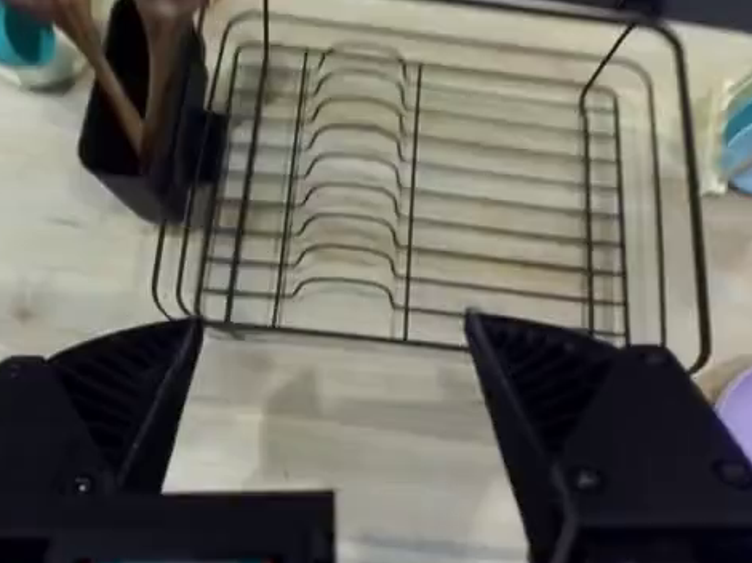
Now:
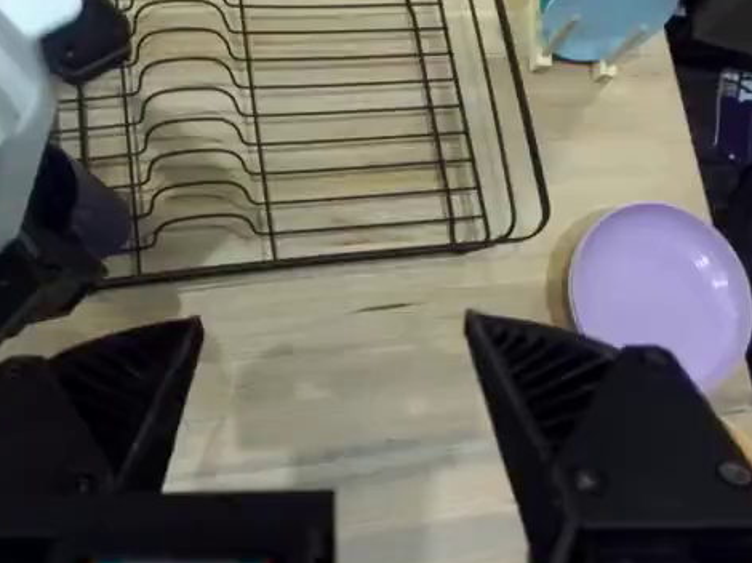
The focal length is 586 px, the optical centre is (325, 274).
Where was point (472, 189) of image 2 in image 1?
[618, 305]
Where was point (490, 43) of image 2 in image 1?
[662, 161]
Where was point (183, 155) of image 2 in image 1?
[339, 217]
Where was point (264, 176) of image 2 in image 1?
[410, 251]
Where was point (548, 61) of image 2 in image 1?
[721, 188]
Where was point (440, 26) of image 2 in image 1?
[612, 134]
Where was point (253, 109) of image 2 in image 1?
[412, 184]
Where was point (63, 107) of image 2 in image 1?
[234, 149]
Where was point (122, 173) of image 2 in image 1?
[276, 220]
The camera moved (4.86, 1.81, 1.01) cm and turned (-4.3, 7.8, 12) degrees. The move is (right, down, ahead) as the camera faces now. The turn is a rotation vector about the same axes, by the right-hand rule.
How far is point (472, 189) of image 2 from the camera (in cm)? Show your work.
Match in image 1: (618, 305)
Lens distortion: small
Corrected for the turn = (618, 305) rotated by (4.3, -7.8, -12) degrees = (521, 210)
Disparity in x = 521 - 472 = 49 px
Pixels from centre = 521 - 325 = 196 px
Depth = (focal length * move right - pixels from centre * move ahead) / disparity = (586 * 4.86 - 196 * 1.01) / 49 = (2847.96 - 197.96) / 49 = 2650 / 49 = 54.1 cm
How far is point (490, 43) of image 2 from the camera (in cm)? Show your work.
Match in image 1: (662, 161)
Lens distortion: small
Corrected for the turn = (662, 161) rotated by (4.3, -7.8, -12) degrees = (536, 66)
Disparity in x = 536 - 490 = 46 px
Pixels from centre = 536 - 325 = 211 px
Depth = (focal length * move right - pixels from centre * move ahead) / disparity = (586 * 4.86 - 211 * 1.01) / 46 = (2847.96 - 213.11) / 46 = 2634.85 / 46 = 57.3 cm
